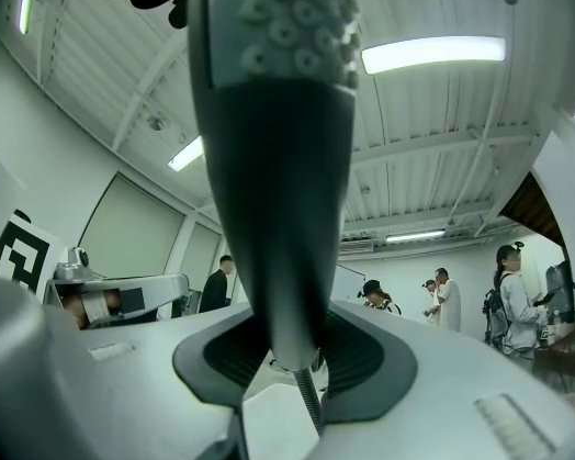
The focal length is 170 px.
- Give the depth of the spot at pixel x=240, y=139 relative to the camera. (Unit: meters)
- Somewhere near 0.04 m.
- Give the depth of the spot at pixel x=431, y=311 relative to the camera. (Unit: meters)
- Somewhere near 2.16 m.
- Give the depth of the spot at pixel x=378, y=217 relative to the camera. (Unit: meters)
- Somewhere near 2.93 m.
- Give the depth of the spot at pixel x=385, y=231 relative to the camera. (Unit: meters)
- Somewhere near 3.37 m.
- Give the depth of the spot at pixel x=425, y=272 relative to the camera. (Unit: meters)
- Somewhere near 3.21 m.
